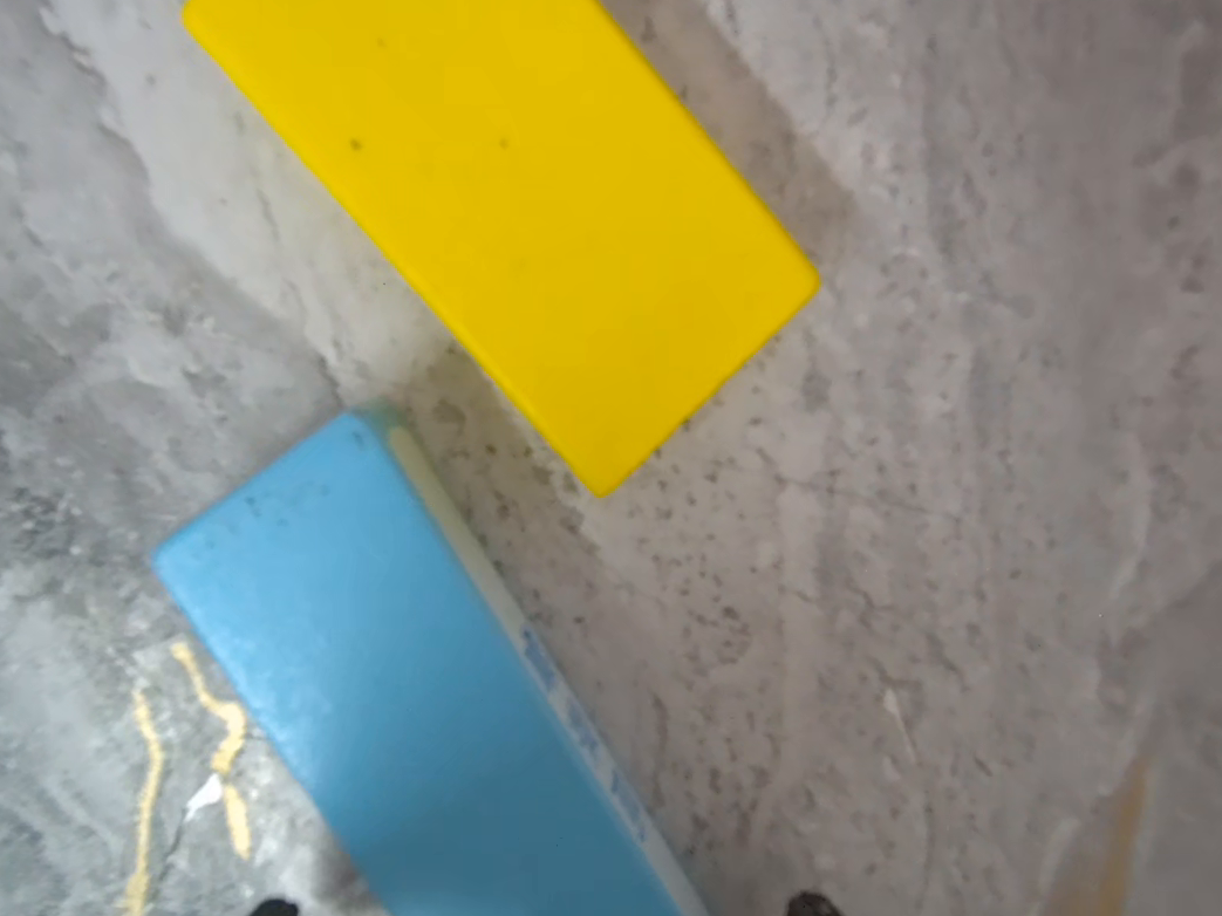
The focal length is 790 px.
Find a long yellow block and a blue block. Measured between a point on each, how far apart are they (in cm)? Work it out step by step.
Long yellow block: at (395, 12), depth ≈ 7.4 cm
Blue block: at (340, 592), depth ≈ 8.1 cm
Difference in the image plane ≈ 5.2 cm
Depth difference = 8.1 − 7.4 = 0.7 cm
Distance = √(difference in the image plane² + depth difference²) = √(5.2² + 0.7²) = 5.2 cm
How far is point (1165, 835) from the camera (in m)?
0.098
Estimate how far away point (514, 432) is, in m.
0.094
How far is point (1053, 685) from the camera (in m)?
0.096
